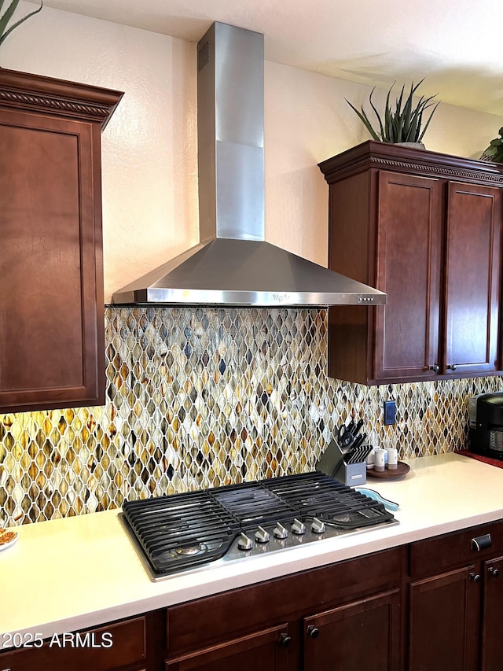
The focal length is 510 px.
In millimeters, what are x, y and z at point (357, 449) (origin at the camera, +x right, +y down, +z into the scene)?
(482, 519, 2316)

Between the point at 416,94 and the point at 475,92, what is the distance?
286 mm

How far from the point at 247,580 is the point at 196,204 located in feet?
4.63

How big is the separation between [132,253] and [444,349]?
1428 mm

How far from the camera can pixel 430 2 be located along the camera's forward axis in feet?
5.93

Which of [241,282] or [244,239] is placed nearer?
[241,282]

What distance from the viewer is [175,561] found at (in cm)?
153

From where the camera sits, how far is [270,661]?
5.13 ft

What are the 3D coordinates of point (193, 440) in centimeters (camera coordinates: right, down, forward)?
(-24, 44, 212)

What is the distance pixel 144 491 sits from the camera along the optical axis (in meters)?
2.03

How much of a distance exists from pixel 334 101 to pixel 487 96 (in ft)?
2.84

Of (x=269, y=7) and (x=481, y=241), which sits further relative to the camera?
(x=481, y=241)

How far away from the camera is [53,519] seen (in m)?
1.88

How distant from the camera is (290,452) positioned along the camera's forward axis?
2.34 meters

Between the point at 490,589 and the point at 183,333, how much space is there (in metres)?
1.59

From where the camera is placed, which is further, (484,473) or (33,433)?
(484,473)

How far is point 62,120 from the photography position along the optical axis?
5.09 feet

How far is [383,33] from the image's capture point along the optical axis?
2014 mm

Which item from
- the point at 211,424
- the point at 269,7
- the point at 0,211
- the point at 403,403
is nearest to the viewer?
the point at 0,211

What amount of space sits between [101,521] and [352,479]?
106 centimetres

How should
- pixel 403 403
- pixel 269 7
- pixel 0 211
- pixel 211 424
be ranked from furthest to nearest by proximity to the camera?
pixel 403 403 → pixel 211 424 → pixel 269 7 → pixel 0 211

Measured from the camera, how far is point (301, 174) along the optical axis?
2.32m

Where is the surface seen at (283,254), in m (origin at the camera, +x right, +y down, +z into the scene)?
(0.12, -0.31, 1.92)
